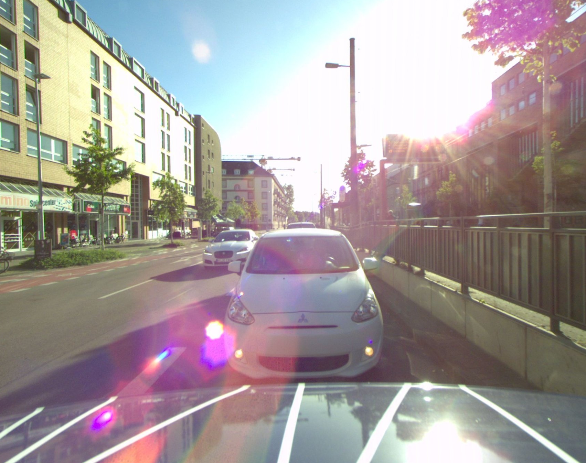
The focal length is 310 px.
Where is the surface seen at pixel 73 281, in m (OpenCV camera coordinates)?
(-7.63, 1.72, 11.18)

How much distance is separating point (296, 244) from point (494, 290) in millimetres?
2422

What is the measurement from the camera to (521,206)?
39.4m

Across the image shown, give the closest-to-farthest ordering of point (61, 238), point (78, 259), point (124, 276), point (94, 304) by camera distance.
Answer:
1. point (94, 304)
2. point (124, 276)
3. point (78, 259)
4. point (61, 238)

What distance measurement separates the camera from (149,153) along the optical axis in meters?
35.7

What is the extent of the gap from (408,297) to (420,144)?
15.4 feet

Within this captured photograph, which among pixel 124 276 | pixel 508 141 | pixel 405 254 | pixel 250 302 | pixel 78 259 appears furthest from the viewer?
pixel 508 141

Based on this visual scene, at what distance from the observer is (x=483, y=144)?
150 feet

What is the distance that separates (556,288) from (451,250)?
1758 mm

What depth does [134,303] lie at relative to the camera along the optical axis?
24.0 feet

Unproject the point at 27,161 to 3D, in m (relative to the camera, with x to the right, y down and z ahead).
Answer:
(-16.71, -4.44, 20.19)

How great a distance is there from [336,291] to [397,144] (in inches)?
243

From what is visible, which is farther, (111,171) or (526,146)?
(526,146)

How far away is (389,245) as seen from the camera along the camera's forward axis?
7216mm

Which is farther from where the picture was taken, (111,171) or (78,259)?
(111,171)

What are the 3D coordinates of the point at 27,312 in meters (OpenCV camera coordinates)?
(-5.66, 1.73, 6.88)

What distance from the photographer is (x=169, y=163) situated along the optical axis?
41.6 meters

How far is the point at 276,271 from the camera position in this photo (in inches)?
191

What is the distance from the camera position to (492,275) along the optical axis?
3255 millimetres

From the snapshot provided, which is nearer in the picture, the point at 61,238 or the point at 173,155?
the point at 61,238

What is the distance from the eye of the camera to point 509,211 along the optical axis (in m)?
41.8

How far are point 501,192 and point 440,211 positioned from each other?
17940mm

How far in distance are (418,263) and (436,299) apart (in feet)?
3.99
